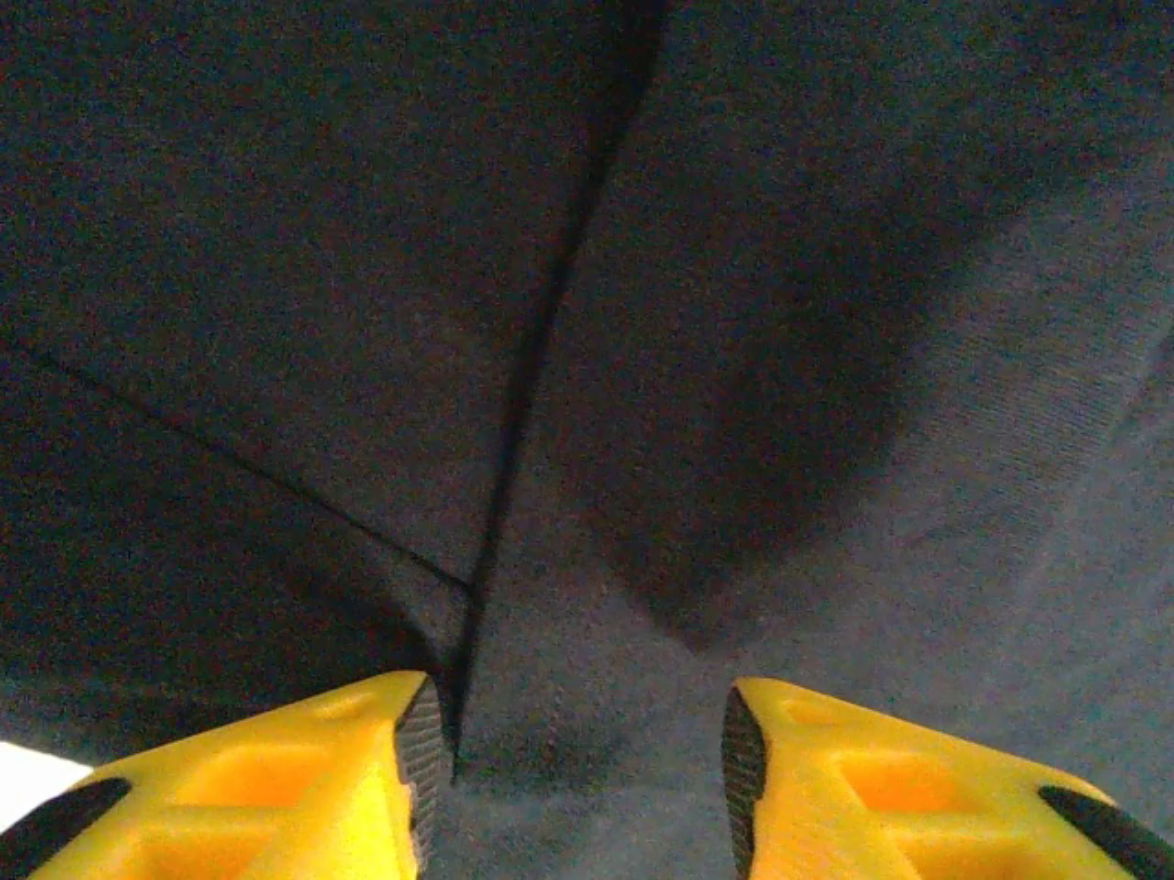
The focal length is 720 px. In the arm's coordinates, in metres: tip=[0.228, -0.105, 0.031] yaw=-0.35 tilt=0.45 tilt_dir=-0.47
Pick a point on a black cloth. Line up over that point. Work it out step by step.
Black cloth: pixel (841, 448)
Spot straight below the gripper: (545, 650)
Gap right in the picture ≈ 0.054 m
Gap up in the picture ≈ 0.018 m
Picture right, in the arm's axes = (cos(yaw), sin(yaw)) = (cos(-0.35), sin(-0.35)) = (0.939, -0.343)
Picture up, in the arm's axes = (-sin(yaw), cos(yaw)) = (0.343, 0.939)
Move = gap right × picture right + gap up × picture up = 0.054 × (0.939, -0.343) + 0.018 × (0.343, 0.939) = (0.057, -0.002) m
New position = tip + move = (0.228, -0.105) + (0.057, -0.002) = (0.285, -0.107) m
Distance to move = √(0.057² + (-0.002)²) = 0.057 m
Lined up already (within 0.02 m)? 0.057 ≥ 0.02, so no
